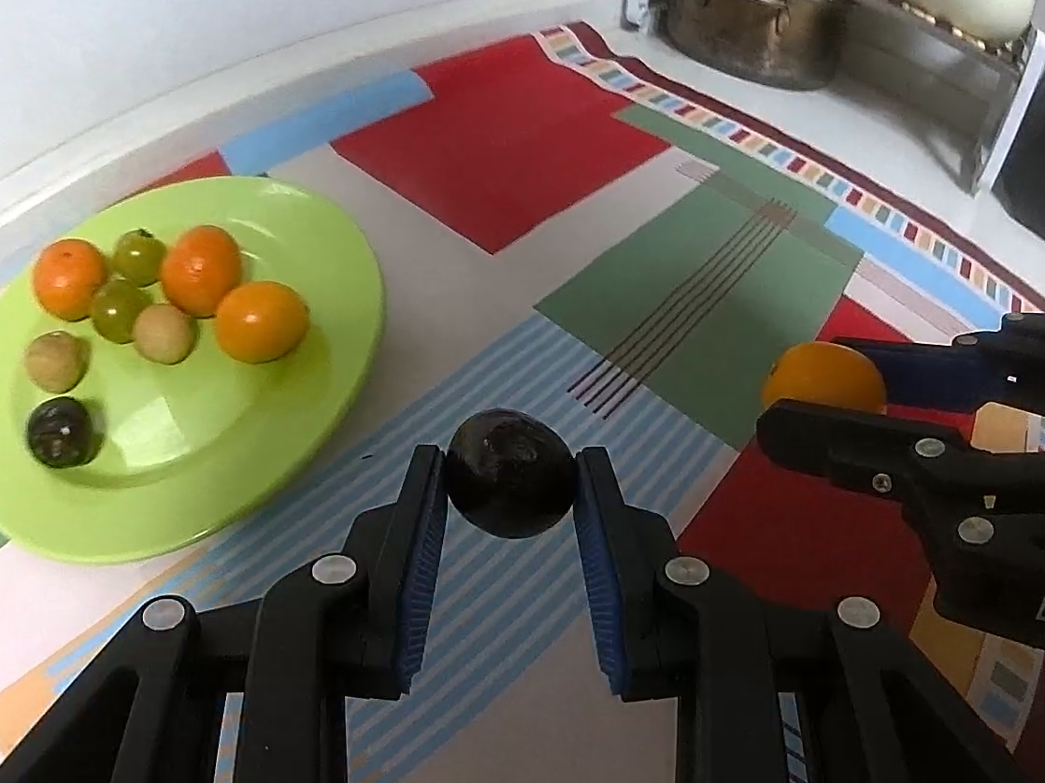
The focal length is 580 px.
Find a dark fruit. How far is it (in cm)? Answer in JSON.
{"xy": [508, 469], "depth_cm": 10.7}
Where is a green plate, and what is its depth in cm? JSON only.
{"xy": [207, 435], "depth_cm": 19.2}
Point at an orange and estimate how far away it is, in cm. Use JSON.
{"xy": [264, 318], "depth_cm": 20.2}
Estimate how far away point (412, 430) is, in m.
0.206
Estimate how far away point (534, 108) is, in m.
0.388
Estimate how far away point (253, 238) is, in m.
0.263
